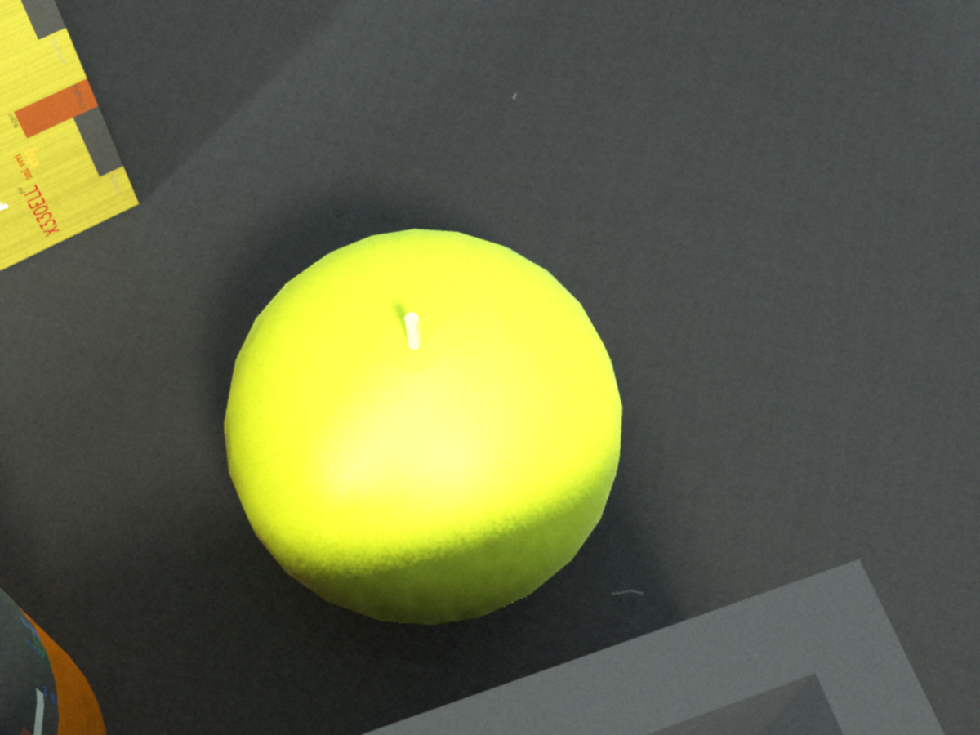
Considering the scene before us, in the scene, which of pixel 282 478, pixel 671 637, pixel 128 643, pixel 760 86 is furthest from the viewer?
pixel 760 86

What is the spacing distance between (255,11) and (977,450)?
22.7cm

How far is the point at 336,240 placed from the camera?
377 millimetres

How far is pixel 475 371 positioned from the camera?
0.905ft

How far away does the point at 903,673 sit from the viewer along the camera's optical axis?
0.206 metres

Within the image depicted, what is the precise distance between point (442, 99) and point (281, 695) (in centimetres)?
16.6

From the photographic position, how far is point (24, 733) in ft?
0.861

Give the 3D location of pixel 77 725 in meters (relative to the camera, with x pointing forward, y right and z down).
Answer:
(0.298, -0.084, 0.073)

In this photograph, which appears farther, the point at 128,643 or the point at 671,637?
the point at 128,643

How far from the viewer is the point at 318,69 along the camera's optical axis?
0.401 meters

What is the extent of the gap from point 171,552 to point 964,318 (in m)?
0.202

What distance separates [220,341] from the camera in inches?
14.35

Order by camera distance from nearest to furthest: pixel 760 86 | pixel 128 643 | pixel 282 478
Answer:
pixel 282 478
pixel 128 643
pixel 760 86

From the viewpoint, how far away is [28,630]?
0.281 m

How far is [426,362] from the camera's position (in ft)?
0.903

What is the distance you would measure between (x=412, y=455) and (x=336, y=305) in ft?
0.113

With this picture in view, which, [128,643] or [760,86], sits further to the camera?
[760,86]

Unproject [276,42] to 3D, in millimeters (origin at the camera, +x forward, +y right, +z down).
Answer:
(406, -59, -90)

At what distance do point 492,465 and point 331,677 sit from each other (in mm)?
82

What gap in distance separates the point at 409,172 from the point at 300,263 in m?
0.039

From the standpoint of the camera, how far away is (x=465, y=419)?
27.3cm

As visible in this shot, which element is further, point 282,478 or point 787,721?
point 282,478

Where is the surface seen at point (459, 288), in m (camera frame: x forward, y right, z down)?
(0.284, -0.006, -0.015)
